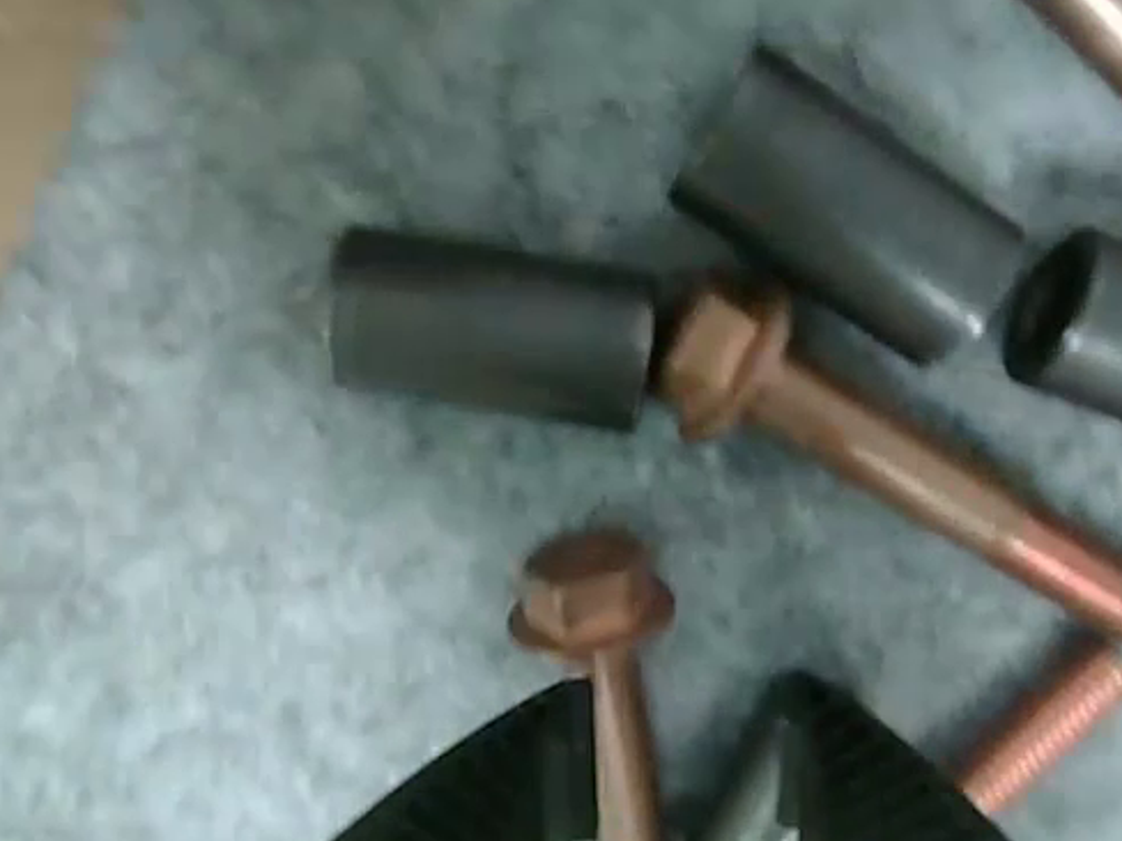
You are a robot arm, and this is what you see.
Would a 1.4 inches slot accommodate the dark sleeve at (495, 332) widthwise?
Answer:
yes
Identify the one closer to the camera: the copper bolt at (621, 787) or the dark sleeve at (495, 332).
Answer:
the dark sleeve
